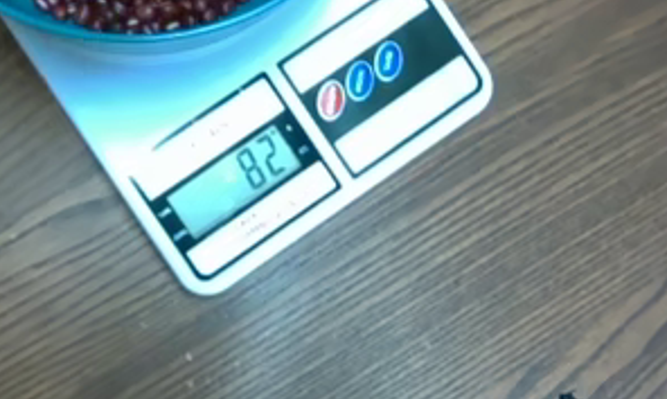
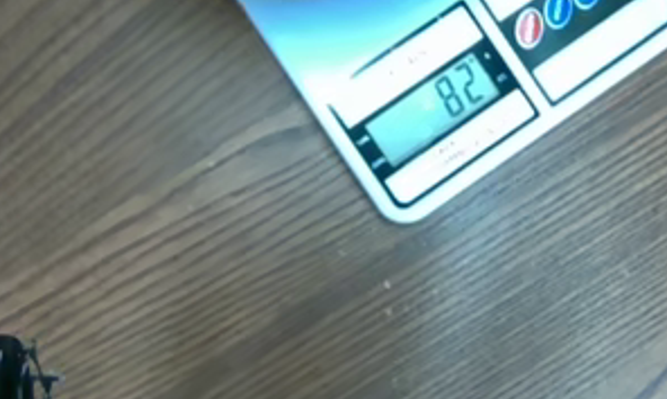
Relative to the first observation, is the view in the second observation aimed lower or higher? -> Lower
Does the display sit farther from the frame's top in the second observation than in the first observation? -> No
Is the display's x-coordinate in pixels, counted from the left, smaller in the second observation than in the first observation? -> No
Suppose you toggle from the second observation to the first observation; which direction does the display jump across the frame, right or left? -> Left
